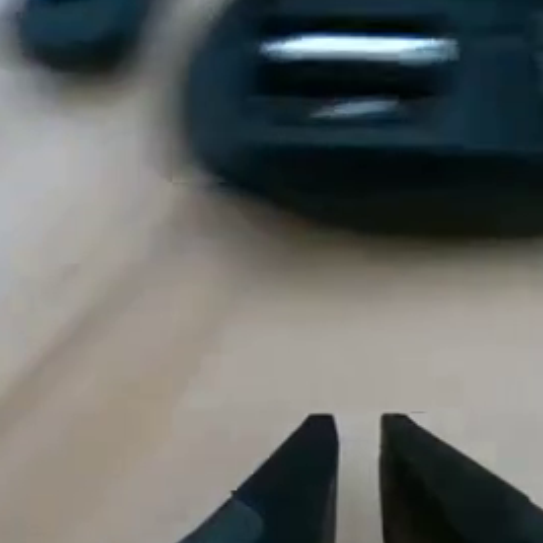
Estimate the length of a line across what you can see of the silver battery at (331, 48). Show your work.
Physical span ~ 4.0 cm
Opposite edges: (262, 46), (456, 52)
Span in the image = sqrt((456 - 262)**2 + (52 - 46)**2) = 194 px
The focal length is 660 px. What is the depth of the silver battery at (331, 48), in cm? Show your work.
Depth = focal length * physical span / span in the image = 660 * 4.0 / 194 = 13.6 cm
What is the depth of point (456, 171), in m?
0.124
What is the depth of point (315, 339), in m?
0.137
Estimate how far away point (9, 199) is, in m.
0.168
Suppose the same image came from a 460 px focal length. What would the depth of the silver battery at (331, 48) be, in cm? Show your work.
Depth = focal length * physical span / span in the image = 460 * 4.0 / 194 = 9.5 cm
